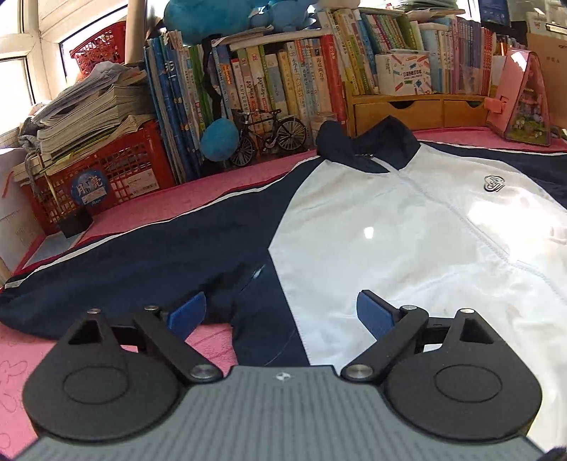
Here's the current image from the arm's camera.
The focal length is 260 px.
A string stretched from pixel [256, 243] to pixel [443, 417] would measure 22 centimetres.
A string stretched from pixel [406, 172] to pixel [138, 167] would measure 45 centimetres.
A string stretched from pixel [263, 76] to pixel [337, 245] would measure 38 centimetres.
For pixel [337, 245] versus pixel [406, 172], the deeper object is pixel [406, 172].
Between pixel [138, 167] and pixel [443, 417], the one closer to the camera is pixel [443, 417].
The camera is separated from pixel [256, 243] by 24 centimetres.
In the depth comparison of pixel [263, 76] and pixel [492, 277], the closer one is pixel [492, 277].
